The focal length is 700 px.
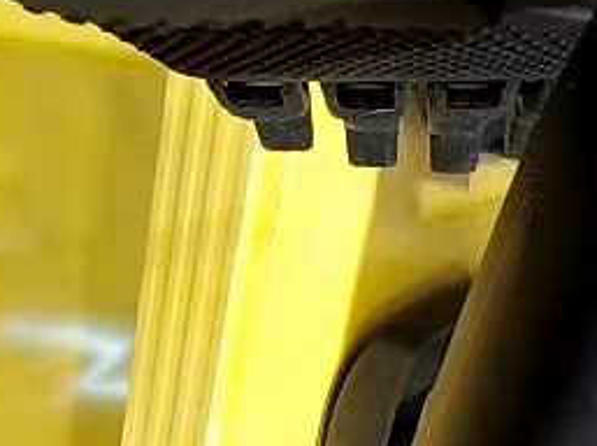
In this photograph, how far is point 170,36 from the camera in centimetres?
9.6

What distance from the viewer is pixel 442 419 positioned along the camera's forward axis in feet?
0.288

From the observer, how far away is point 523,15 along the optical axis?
66mm

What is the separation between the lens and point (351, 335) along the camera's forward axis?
0.388 m

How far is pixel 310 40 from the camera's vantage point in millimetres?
79

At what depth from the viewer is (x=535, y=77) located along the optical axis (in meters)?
0.081

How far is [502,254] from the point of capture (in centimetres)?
7.6

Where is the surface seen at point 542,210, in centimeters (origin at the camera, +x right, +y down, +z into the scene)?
(2.5, -0.1, 6.8)

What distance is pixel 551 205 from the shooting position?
6.7 centimetres

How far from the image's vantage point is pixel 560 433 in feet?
0.244
